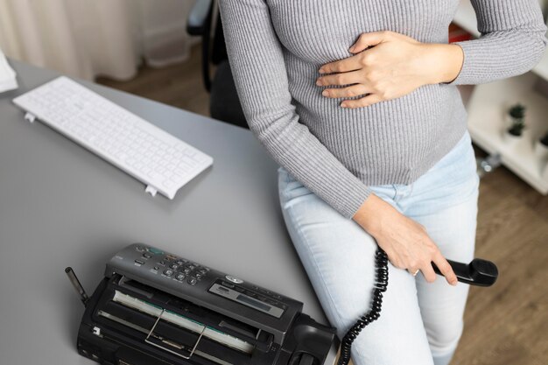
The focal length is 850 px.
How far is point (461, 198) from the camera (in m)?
1.484
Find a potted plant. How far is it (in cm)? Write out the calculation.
Position in the image: (516, 123)
Edge pixels: (512, 143), (519, 104)
Span in pixels = √((519 − 512)² + (143 − 104)²) = 40 px
True span ≈ 11.5 cm
Depth = focal length × true span ÷ span in pixels = 850 × 11.5 ÷ 40 = 244.4 cm
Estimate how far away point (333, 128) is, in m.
1.401
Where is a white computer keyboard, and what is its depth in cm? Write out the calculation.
Position in the image: (115, 134)
Edge pixels: (29, 92), (193, 176)
Span in pixels = √((193 − 29)² + (176 − 92)²) = 184 px
True span ≈ 33.6 cm
Depth = focal length × true span ÷ span in pixels = 850 × 33.6 ÷ 184 = 155.2 cm
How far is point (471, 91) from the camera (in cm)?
252.0
